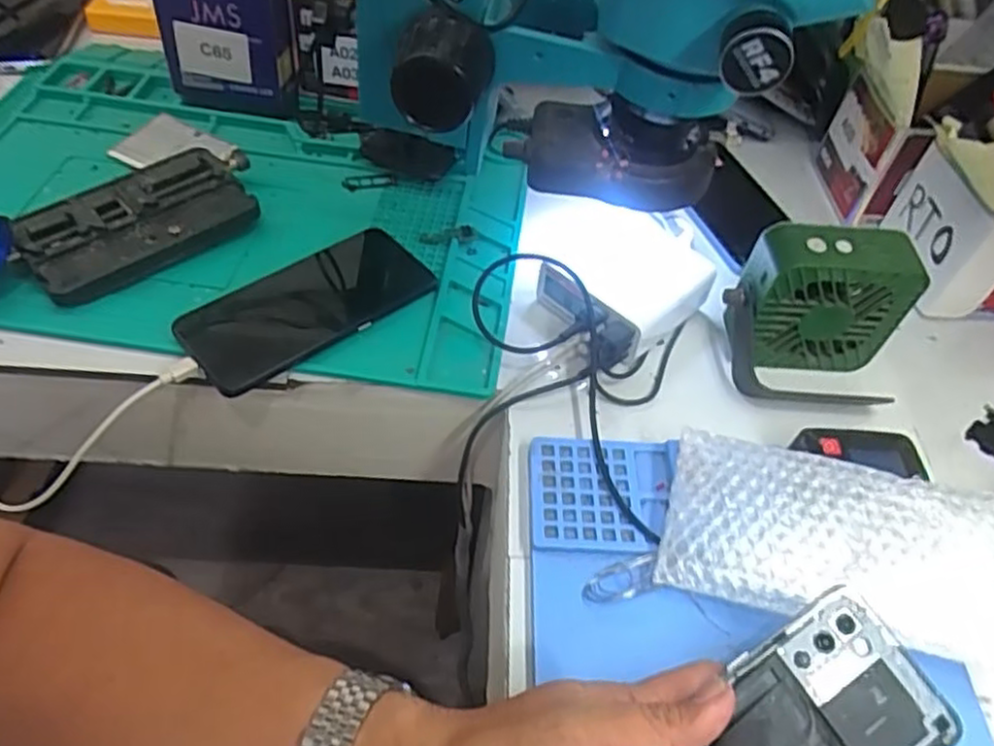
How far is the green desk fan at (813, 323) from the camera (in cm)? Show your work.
Edge pixels: (723, 293), (924, 293)
True size ≈ 12.7 cm
Apparent size = 924 - 723 = 201 px
Focal length ≈ 720 px
Depth = focal length * true size / apparent size = 720 * 12.7 / 201 = 45.5 cm
